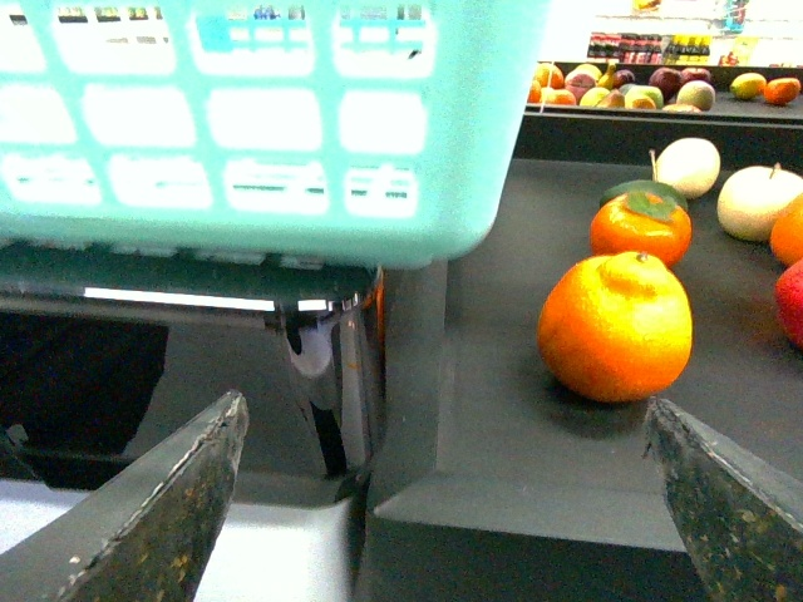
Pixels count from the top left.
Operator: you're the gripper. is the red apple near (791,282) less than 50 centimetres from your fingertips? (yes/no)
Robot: Yes
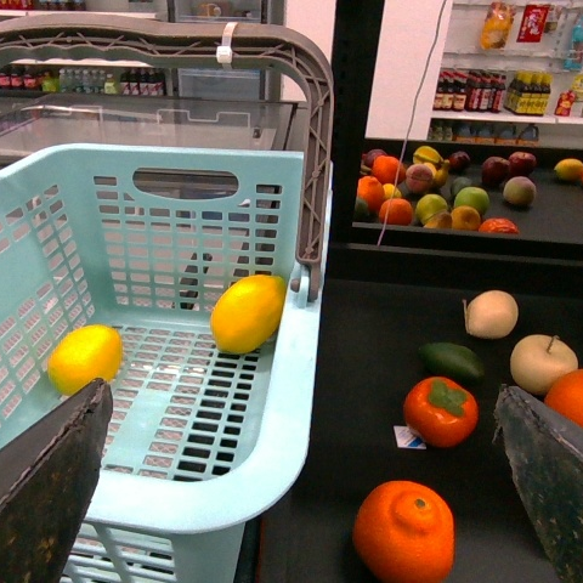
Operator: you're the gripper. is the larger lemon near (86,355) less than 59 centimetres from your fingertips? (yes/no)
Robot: Yes
